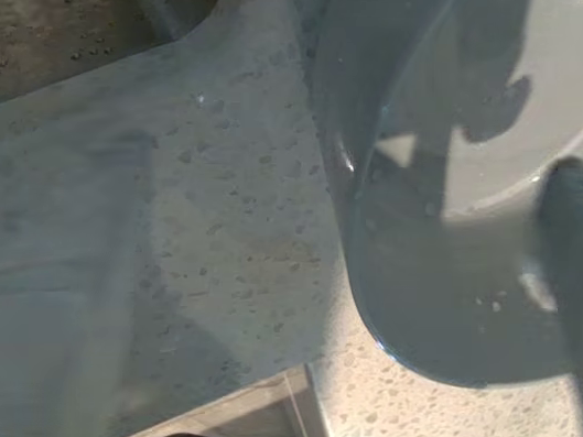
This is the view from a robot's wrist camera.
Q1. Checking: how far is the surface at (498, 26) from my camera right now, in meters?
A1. The camera is 0.162 m from the surface at (498, 26).

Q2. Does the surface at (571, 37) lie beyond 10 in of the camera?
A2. No.

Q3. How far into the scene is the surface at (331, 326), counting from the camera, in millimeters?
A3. Estimated at 205 mm.

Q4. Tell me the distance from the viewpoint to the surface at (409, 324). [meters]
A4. Depth: 0.150 m.

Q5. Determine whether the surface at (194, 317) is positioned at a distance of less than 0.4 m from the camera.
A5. Yes.

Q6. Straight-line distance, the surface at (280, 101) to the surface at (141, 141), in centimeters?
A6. I get 3.1 cm.

